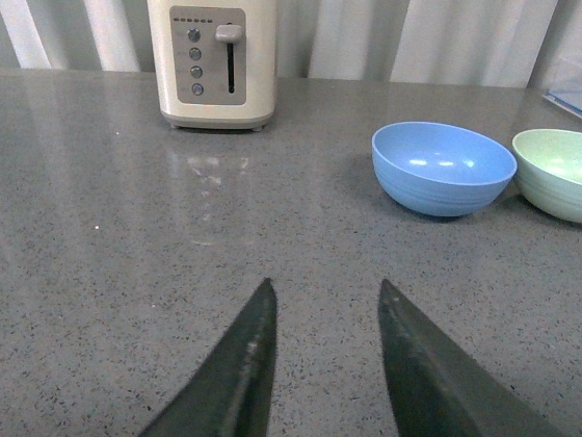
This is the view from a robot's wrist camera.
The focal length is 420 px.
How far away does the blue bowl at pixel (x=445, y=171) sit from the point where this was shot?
0.441 m
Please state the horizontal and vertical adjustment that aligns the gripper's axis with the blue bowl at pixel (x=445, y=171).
right by 0.165 m and down by 0.119 m
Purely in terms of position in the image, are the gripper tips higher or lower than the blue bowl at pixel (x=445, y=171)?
lower
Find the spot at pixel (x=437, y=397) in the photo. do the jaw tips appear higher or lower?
higher
